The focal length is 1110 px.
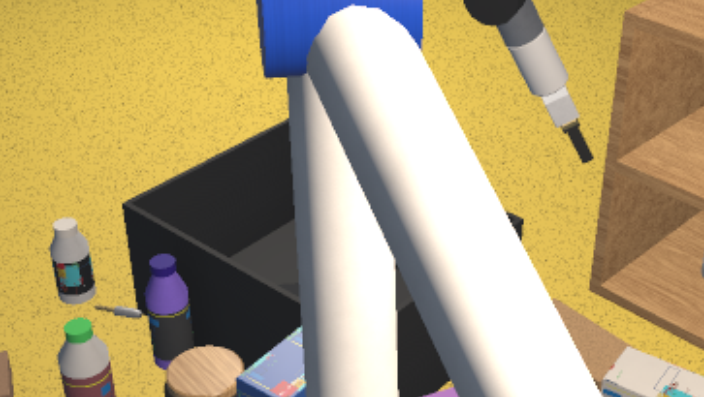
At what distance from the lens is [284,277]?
1542 millimetres

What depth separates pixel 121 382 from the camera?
1.374 m

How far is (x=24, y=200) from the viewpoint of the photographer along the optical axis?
1.723 metres

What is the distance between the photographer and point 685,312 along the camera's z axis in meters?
1.442

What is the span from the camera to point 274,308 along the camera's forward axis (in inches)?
49.75

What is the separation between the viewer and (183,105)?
197.8 cm

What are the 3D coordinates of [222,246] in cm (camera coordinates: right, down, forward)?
(-18.1, 6.8, 156.3)

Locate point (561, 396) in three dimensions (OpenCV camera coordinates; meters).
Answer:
(0.094, 0.089, 0.495)

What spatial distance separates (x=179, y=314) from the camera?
4.428ft

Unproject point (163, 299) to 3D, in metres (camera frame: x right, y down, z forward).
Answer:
(-0.223, 0.120, 1.333)

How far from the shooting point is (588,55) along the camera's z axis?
7.017 feet

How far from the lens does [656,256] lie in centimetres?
154.8
